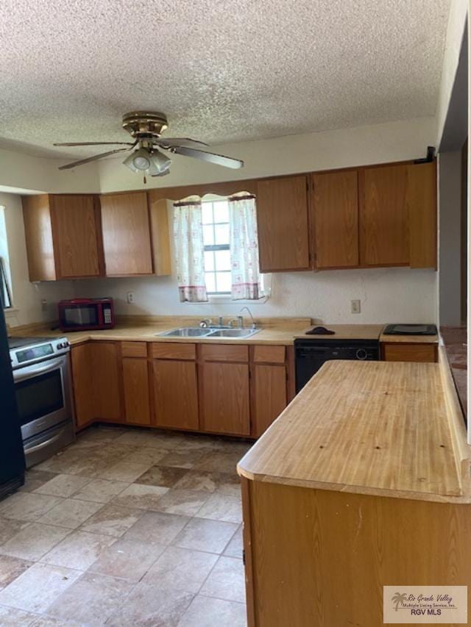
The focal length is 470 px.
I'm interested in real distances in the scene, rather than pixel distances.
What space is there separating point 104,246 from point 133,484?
221cm

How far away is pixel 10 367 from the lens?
10.3 ft

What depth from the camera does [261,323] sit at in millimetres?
4215

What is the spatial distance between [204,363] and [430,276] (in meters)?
1.90

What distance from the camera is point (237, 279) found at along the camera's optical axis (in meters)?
4.22

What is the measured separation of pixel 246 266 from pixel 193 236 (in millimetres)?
583

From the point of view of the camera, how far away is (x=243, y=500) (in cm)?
126

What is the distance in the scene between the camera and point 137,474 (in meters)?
3.31

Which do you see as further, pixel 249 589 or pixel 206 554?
pixel 206 554

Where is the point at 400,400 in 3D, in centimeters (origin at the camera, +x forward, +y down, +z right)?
(176, 33, 62)

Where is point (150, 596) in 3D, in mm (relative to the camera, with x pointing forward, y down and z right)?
(2098, 1261, -378)

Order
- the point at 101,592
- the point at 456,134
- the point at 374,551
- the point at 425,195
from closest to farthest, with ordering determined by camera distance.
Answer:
the point at 374,551 < the point at 101,592 < the point at 456,134 < the point at 425,195

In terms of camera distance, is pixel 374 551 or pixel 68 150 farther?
pixel 68 150

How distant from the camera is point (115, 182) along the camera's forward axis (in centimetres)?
434

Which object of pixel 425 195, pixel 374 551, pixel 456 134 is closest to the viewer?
pixel 374 551

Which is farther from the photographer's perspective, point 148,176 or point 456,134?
point 148,176

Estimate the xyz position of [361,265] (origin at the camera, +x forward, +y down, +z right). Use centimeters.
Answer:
(357, -36, 96)

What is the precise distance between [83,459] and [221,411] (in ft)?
3.68

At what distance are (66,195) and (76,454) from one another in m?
2.24

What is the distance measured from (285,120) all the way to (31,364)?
100 inches

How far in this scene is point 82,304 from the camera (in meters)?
4.38

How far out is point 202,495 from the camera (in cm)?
297

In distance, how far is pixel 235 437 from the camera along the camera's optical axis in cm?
386
